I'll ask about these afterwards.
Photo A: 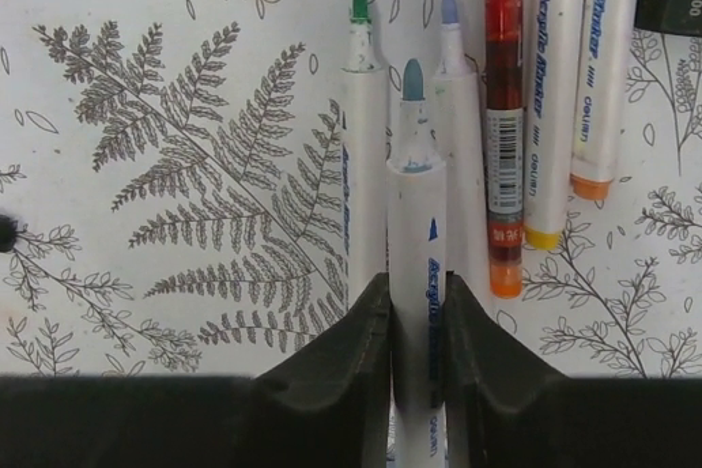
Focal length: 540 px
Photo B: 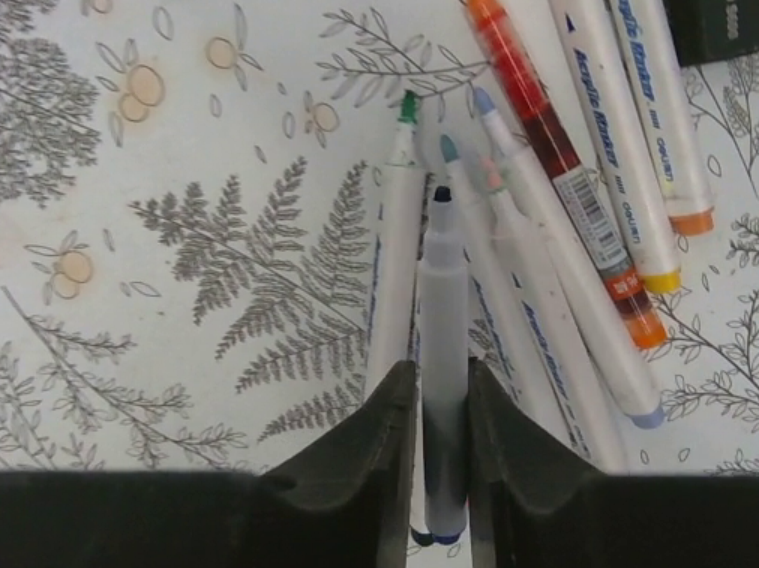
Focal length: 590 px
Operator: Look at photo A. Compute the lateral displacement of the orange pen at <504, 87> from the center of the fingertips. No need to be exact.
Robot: 2 cm to the right
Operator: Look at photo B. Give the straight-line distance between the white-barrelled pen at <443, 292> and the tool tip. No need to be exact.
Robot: 4 cm
